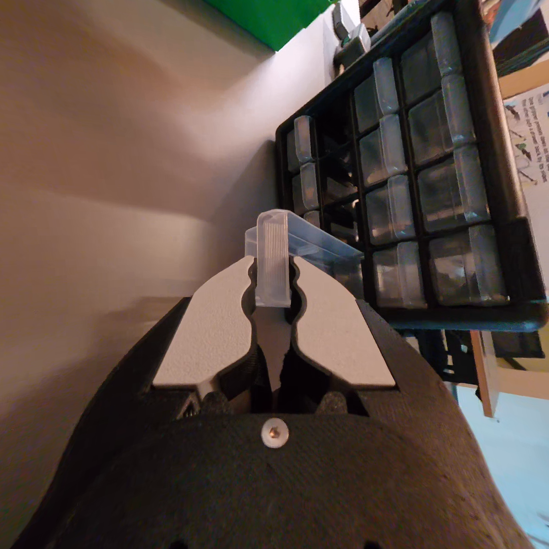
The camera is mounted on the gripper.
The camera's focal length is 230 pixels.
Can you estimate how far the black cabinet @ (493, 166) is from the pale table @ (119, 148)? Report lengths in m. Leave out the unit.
0.274

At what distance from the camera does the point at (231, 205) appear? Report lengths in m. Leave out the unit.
0.256

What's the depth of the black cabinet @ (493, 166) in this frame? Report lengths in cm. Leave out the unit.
15.5

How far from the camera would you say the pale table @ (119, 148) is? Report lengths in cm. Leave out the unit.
18.4

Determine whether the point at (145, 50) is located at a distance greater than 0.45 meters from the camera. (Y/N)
N.

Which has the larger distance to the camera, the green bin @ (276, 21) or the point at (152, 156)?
green bin @ (276, 21)

